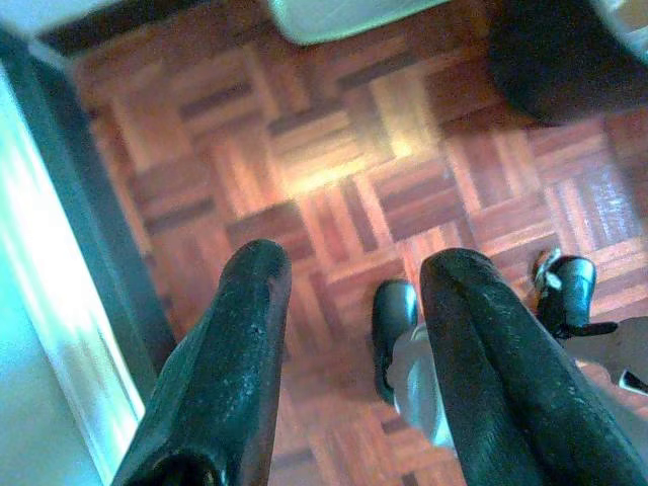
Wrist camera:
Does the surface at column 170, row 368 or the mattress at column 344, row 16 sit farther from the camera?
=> mattress at column 344, row 16
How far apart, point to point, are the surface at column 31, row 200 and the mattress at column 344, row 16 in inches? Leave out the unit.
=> 20.4
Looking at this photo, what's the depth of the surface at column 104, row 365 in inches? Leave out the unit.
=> 23.3
